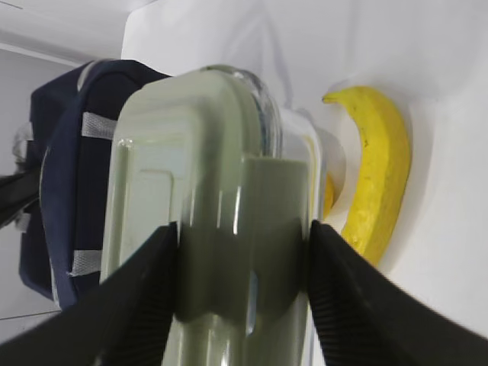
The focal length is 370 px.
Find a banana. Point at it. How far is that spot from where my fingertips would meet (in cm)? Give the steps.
Where the fingertips would meet: pixel (242, 247), depth ≈ 12.1 cm
Banana: pixel (385, 159), depth ≈ 30.5 cm
Ahead = object depth − fingertip depth = 30.5 − 12.1 = 18.4 cm
Right of the fingertips ≈ 11.5 cm
Down from the fingertips ≈ -3.3 cm
Total distance = √(ahead² + right² + down²) = √(18.4² + 11.5² + (-3.3)²) = 21.9 cm
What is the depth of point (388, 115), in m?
0.317
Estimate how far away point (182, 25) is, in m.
0.630
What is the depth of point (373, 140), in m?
0.314
